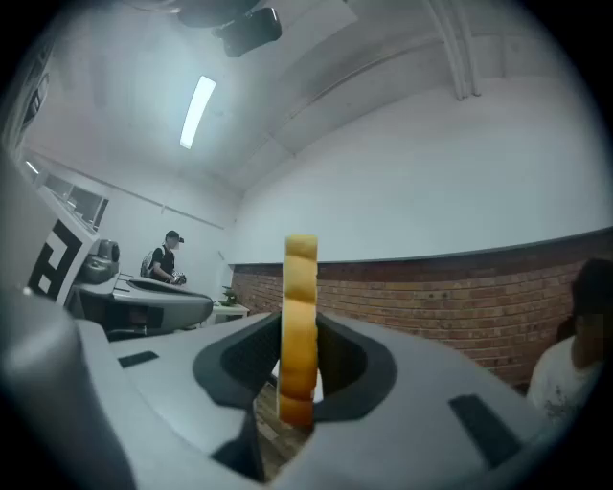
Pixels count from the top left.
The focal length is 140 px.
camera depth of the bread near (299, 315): 9.6 cm
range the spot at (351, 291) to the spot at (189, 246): 261.7 cm
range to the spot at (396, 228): 82.8 cm
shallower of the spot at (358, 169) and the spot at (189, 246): the spot at (358, 169)
